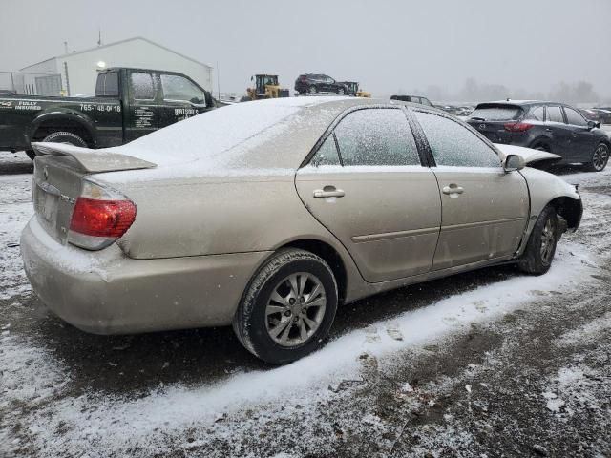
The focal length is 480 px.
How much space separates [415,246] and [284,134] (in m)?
1.19

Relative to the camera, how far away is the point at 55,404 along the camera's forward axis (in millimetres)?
2334

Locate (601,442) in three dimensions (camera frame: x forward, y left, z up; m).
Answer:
(2.18, -1.35, -0.97)

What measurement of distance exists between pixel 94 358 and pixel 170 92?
7417mm

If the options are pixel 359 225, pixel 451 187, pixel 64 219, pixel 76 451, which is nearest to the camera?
pixel 76 451

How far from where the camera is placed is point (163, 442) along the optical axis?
83.3 inches

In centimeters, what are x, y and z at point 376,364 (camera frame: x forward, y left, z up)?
(279, -42, -80)

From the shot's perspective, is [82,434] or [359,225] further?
[359,225]

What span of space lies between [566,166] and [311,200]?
38.4ft

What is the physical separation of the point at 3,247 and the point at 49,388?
8.70ft

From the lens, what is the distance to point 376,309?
11.8ft

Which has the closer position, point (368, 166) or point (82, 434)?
point (82, 434)

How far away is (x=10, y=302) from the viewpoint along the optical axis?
11.2 feet

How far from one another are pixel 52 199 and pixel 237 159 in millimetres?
1049

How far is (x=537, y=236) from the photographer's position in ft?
13.8

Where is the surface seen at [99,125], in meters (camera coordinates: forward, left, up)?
(8.34, 3.60, 1.81)

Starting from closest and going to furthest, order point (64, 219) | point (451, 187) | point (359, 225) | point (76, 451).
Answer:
point (76, 451) → point (64, 219) → point (359, 225) → point (451, 187)

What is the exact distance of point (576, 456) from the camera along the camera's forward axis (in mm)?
2088

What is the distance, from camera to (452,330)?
10.7 ft

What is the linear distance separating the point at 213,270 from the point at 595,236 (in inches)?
203

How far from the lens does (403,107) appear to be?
136 inches

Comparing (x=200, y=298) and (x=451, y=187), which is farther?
(x=451, y=187)

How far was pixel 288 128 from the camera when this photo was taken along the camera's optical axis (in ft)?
9.22
